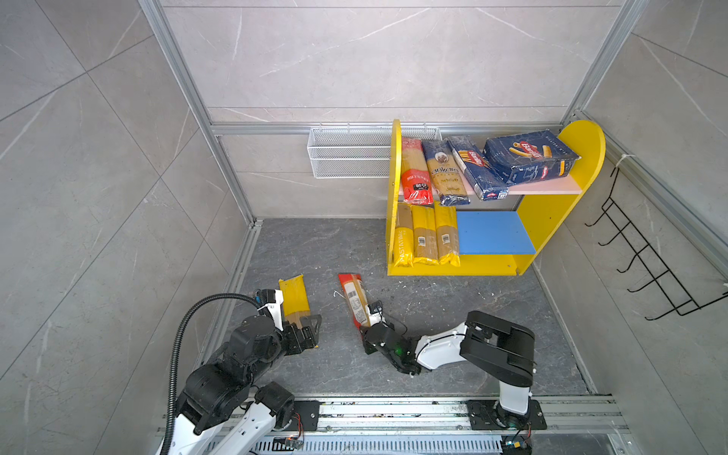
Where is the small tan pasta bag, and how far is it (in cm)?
(295, 306), 95.1 cm
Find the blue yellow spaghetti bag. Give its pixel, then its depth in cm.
(448, 182), 71.1 cm
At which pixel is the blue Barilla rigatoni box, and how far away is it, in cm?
(533, 156), 73.1 cm
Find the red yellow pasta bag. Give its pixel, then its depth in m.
(417, 188), 0.682 m
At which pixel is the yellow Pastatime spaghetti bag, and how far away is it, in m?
(404, 237), 0.927 m
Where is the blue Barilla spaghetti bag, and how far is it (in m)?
(491, 183), 0.690 m
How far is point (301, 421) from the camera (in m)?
0.738
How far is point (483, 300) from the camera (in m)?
0.977
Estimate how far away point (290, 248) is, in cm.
112.6
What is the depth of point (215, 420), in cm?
42.3
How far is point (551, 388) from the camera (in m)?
0.800
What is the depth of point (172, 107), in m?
0.813
